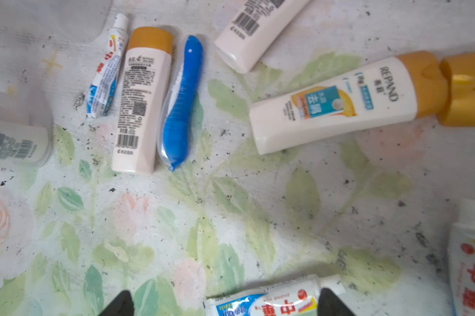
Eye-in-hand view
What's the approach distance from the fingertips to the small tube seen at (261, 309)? 4.6cm
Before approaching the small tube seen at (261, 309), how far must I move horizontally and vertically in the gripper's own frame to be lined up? 2.6cm right and 7.3cm down
